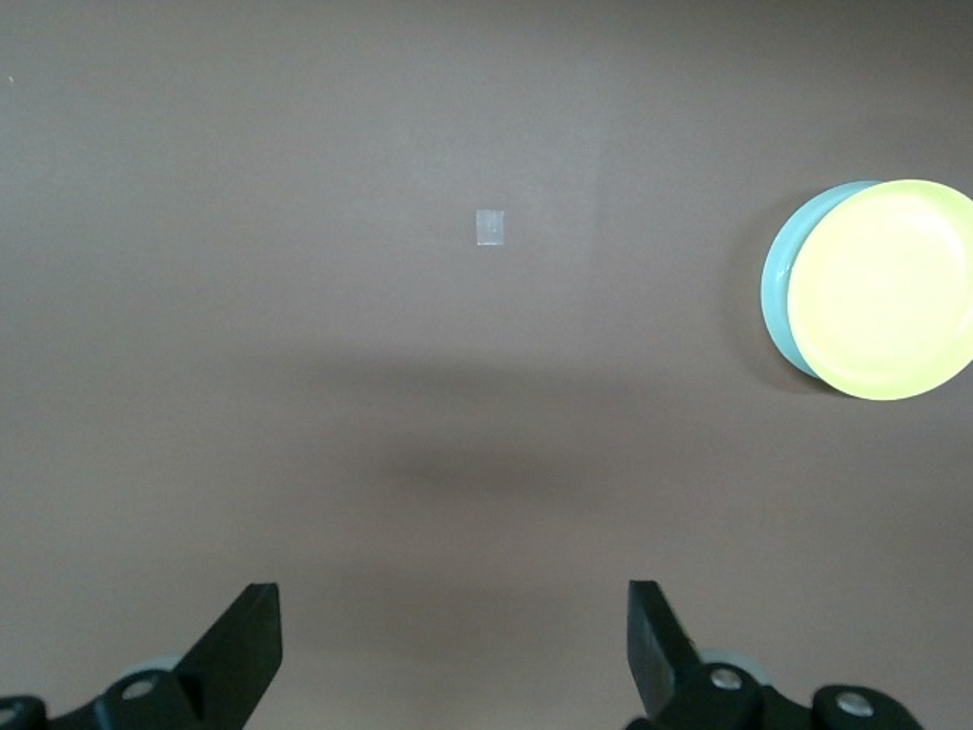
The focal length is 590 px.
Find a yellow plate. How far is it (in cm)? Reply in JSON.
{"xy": [879, 295], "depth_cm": 50.9}
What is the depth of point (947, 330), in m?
0.51
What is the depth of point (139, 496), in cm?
56.4
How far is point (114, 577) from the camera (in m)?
0.58
